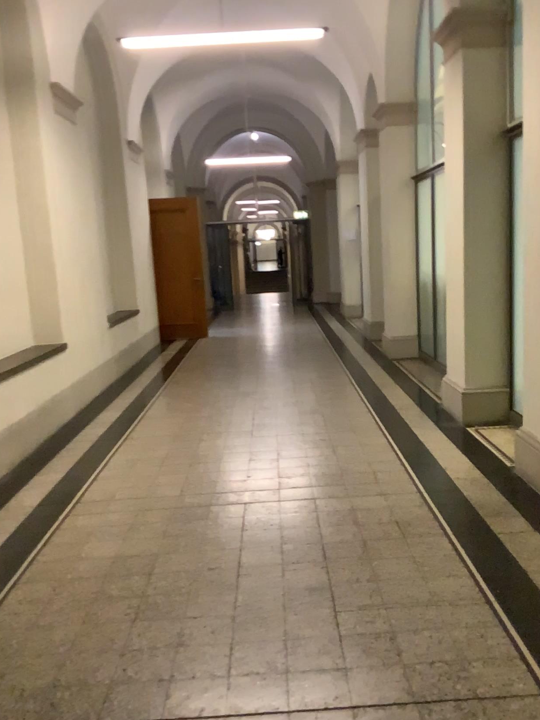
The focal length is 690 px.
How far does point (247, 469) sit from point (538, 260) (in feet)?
7.15

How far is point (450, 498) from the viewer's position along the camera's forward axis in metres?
3.81

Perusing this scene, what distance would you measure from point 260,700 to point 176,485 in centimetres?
217

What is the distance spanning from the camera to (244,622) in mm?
2693

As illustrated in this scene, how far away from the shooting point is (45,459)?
4.88m

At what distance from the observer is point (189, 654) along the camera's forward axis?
2502 mm

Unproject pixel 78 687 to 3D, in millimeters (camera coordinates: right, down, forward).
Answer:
(-648, 1108, 2364)

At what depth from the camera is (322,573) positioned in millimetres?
3045

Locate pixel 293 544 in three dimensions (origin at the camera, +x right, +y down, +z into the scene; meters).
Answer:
(0.11, 0.89, 3.36)

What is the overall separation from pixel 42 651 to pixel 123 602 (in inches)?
15.8

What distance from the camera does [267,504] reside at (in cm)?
390

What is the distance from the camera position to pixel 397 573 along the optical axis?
3006 mm

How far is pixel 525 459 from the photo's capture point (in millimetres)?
3967

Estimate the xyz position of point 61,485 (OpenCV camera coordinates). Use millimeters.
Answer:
(-1304, 786, 4381)

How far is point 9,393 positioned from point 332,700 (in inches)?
138

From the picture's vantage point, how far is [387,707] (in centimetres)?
216
